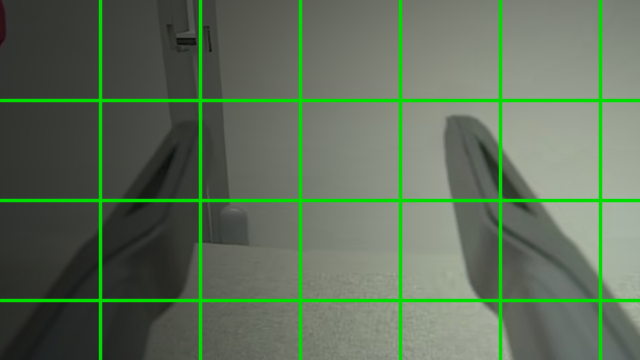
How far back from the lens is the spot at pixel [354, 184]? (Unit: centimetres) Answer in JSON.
{"value_cm": 82.7}
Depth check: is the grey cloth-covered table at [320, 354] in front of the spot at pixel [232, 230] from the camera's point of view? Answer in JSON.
{"value": true}
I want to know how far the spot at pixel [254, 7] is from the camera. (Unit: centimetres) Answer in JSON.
{"value_cm": 73.8}
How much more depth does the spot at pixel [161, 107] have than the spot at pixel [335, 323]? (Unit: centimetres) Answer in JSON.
{"value_cm": 39.6}
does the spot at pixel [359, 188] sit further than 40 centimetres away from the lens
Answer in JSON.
{"value": true}
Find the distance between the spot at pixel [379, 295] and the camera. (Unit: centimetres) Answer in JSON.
{"value_cm": 45.0}
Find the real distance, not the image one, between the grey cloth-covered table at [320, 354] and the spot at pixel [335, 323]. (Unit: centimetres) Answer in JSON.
{"value_cm": 3.3}
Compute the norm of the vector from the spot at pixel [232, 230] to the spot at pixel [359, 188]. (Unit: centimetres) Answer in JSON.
{"value_cm": 19.7}
